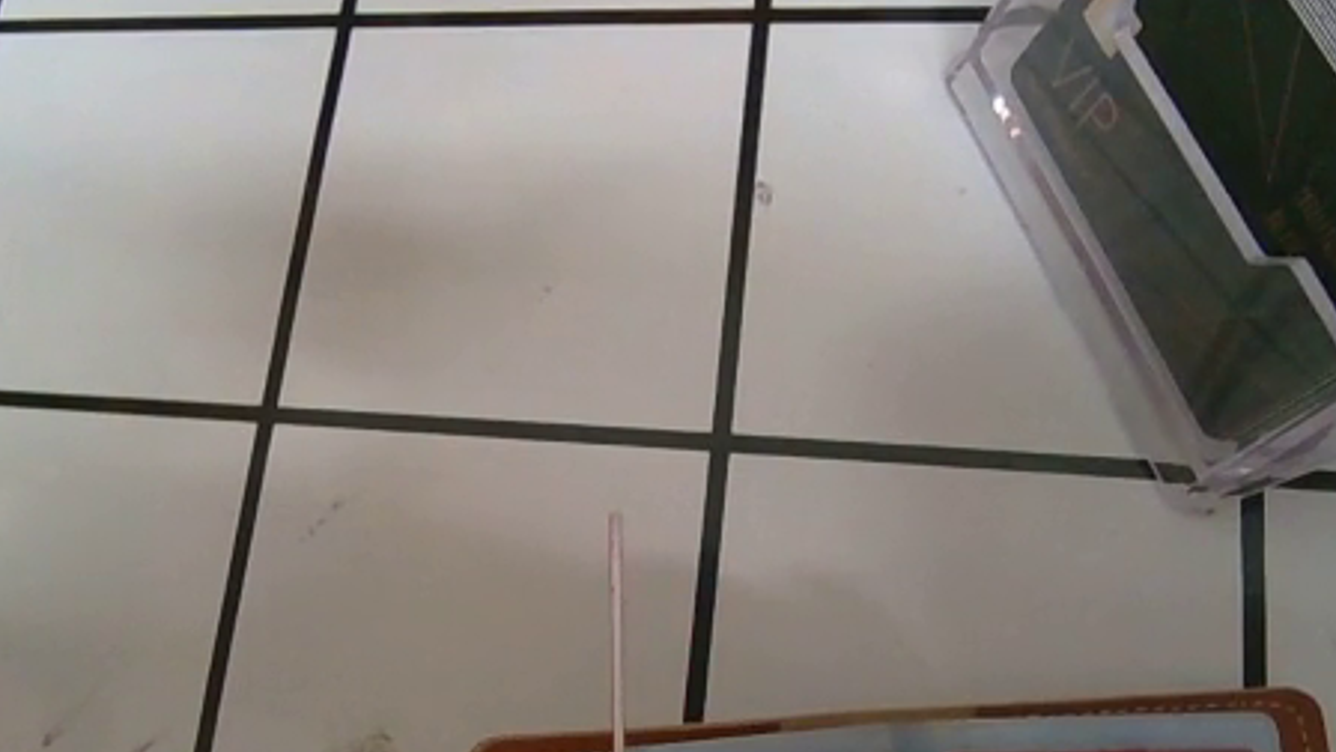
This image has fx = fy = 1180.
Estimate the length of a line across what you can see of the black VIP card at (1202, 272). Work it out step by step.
Real span ~ 8.7 cm
Edges: (1055, 14), (1287, 420)
Span in the image = sqrt((1287 - 1055)**2 + (420 - 14)**2) = 468 px
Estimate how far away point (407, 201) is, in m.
0.268
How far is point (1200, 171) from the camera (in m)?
0.198
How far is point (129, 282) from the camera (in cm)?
27.6
